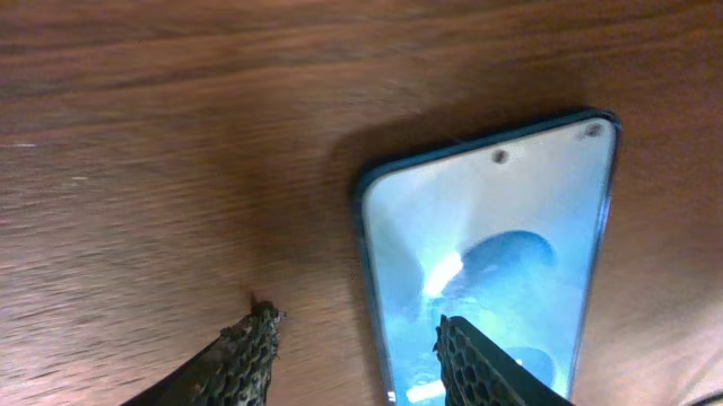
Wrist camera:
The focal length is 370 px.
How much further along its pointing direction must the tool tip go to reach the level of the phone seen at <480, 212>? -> 0.5 inches
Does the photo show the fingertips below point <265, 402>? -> No
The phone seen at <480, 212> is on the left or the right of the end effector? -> Right
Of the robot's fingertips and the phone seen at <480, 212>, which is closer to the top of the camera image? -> The phone seen at <480, 212>
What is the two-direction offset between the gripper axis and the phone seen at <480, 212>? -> 1.2 inches right, 1.1 inches up
